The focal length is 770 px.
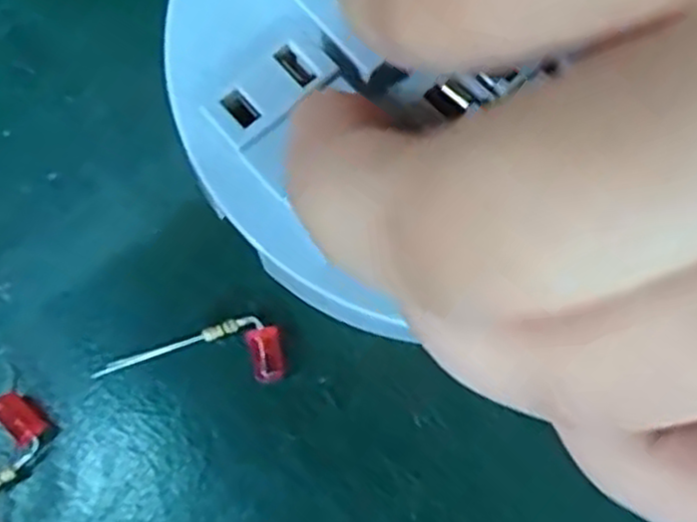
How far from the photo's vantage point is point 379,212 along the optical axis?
75 millimetres

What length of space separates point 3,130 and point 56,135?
1.1cm

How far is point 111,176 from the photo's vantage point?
0.465ft

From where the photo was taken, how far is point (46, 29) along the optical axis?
150 mm

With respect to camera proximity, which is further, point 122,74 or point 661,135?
point 122,74

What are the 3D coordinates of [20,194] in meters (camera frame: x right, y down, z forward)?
(-0.061, -0.012, 0.142)

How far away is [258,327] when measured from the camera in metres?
0.13

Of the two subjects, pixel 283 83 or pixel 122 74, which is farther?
pixel 122 74

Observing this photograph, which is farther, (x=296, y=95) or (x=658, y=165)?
(x=296, y=95)

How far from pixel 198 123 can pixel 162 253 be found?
2.5 centimetres

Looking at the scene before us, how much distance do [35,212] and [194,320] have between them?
0.122 feet

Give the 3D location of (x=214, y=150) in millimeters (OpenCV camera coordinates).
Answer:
(-22, -18, 125)

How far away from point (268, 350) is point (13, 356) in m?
0.04

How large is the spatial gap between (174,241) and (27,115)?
0.133 ft

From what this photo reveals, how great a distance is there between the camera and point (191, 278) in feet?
0.44

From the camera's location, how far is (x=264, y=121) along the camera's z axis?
11.7 cm

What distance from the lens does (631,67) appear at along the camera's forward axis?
0.07 meters

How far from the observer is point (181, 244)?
0.14 meters

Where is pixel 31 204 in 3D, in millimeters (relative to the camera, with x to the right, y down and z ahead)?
(-59, -10, 141)

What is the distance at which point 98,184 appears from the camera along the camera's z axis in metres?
0.14

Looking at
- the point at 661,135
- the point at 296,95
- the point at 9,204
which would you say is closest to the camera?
the point at 661,135

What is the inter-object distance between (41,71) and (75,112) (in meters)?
0.01

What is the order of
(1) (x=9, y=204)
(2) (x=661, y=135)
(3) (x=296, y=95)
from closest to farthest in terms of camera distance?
(2) (x=661, y=135) < (3) (x=296, y=95) < (1) (x=9, y=204)
